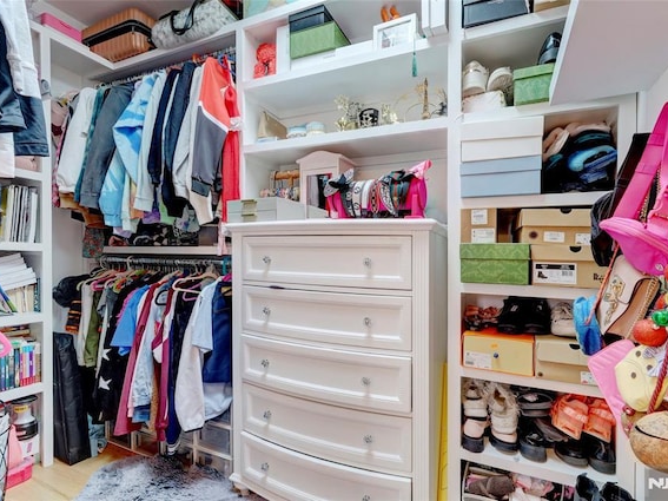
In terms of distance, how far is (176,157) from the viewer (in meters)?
1.55

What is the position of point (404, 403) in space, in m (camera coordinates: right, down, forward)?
(0.24, 0.51, 1.09)

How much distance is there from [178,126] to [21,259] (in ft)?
3.37

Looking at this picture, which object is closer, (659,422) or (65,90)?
(659,422)

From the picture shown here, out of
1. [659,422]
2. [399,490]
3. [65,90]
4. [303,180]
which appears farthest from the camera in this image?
[65,90]

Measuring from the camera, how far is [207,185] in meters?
1.58

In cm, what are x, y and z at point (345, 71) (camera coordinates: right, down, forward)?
(5, -78, 142)

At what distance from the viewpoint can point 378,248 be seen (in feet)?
3.69

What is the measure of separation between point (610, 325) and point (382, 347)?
24.7 inches

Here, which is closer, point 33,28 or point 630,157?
point 630,157

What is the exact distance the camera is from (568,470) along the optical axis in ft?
3.52

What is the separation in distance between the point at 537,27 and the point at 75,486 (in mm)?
2697

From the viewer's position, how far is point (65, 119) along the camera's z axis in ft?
6.19

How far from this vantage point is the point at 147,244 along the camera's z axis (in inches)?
79.8

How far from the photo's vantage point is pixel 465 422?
122 centimetres

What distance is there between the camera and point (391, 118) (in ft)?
4.64

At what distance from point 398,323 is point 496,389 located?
535 millimetres

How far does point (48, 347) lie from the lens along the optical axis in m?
1.68

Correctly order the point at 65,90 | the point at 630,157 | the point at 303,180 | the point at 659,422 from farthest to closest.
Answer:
the point at 65,90, the point at 303,180, the point at 630,157, the point at 659,422

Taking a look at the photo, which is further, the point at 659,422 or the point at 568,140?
the point at 568,140

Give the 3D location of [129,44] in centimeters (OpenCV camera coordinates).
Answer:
(-115, -115, 186)

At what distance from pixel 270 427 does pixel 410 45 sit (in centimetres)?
162

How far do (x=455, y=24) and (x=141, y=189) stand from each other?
5.10 feet
